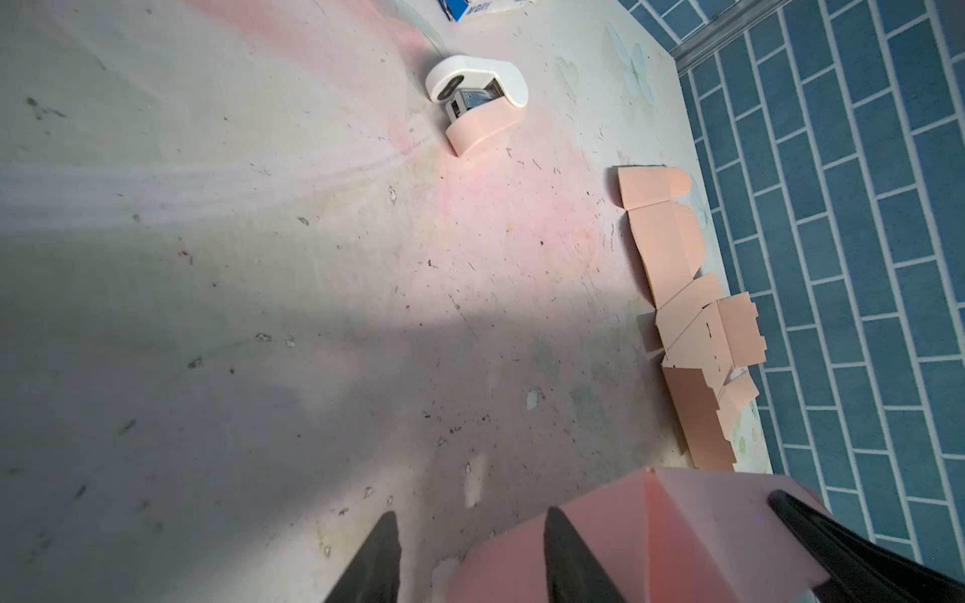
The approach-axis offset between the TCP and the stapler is 6.9 in.
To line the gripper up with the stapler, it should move 0.4 in right and 4.5 in up.
